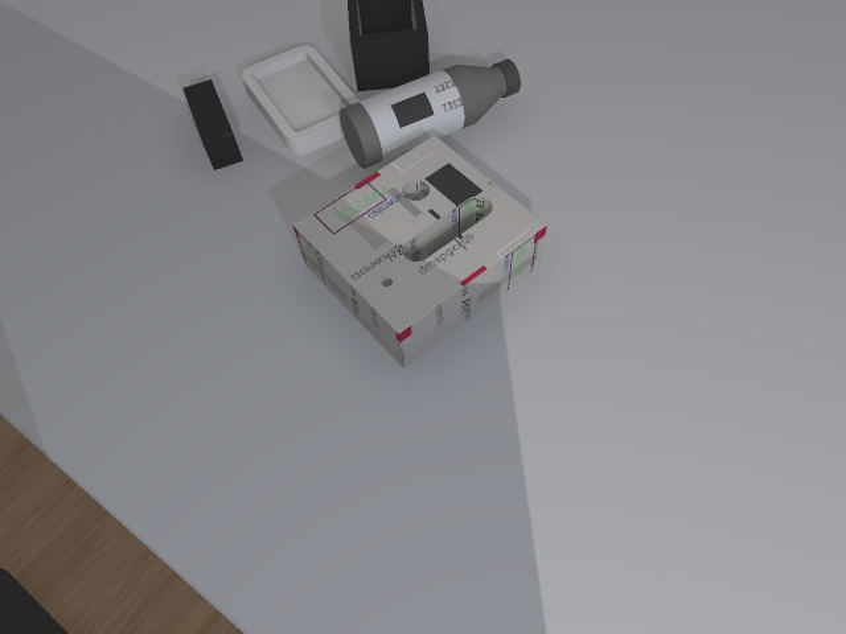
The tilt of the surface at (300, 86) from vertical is 90 degrees.
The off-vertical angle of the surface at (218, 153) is 0 degrees.
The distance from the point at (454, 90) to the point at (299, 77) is 17 centimetres.
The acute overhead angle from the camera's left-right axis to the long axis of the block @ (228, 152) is 67 degrees.
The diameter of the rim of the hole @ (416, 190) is 2 centimetres.
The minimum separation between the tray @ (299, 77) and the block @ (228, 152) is 3 centimetres.
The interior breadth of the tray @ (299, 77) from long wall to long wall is 6 centimetres.
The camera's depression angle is 58 degrees.
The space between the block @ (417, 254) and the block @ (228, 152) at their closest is 13 centimetres.
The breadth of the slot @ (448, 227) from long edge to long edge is 2 centimetres.
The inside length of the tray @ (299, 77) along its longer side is 10 centimetres.
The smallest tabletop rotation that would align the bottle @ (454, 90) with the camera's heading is 66 degrees.
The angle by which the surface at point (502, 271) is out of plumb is 0 degrees.
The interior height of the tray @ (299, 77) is 1 centimetre.
